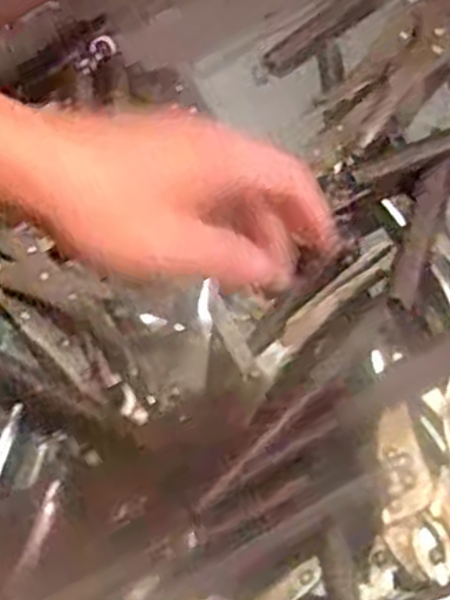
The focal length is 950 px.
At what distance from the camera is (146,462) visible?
62.8cm

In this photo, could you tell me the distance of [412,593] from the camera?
588 mm

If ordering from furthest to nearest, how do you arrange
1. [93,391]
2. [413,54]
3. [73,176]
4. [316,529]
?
1. [413,54]
2. [93,391]
3. [316,529]
4. [73,176]

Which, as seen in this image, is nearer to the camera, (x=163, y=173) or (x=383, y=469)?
(x=163, y=173)

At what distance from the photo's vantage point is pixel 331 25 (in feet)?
2.566

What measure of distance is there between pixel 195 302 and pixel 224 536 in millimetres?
159

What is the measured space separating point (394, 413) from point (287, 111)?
29.2cm

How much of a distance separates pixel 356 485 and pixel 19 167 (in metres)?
0.318

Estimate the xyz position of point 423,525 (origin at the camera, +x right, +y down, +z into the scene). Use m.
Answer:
(0.122, 0.139, 0.600)

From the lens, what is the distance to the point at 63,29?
0.799 metres

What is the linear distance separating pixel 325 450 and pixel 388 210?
0.656 feet

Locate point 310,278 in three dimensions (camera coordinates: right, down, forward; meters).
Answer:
(0.058, -0.015, 0.649)

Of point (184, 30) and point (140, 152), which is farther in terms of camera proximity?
point (184, 30)

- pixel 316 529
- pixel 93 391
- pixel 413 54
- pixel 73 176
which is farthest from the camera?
pixel 413 54

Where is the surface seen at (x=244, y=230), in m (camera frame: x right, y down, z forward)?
(0.009, -0.031, 0.423)

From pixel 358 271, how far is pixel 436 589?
7.96 inches

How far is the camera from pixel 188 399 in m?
0.636

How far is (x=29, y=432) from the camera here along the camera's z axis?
0.648 m

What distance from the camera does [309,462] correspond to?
603mm

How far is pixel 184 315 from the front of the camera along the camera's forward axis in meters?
0.657

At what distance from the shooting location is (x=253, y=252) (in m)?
0.432

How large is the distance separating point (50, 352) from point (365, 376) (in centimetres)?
21.6

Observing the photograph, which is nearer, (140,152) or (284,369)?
(140,152)
